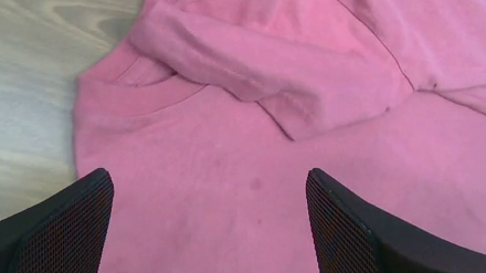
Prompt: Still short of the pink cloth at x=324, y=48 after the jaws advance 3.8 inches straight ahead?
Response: yes

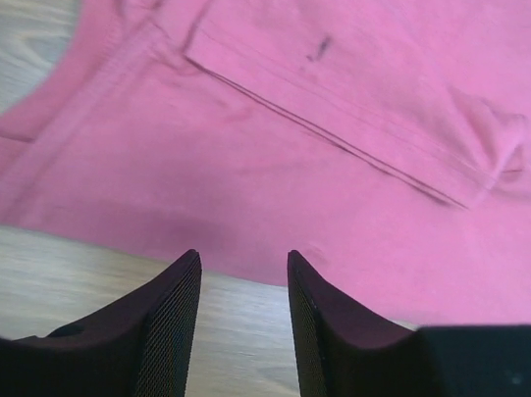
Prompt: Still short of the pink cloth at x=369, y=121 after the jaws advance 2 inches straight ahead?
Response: yes

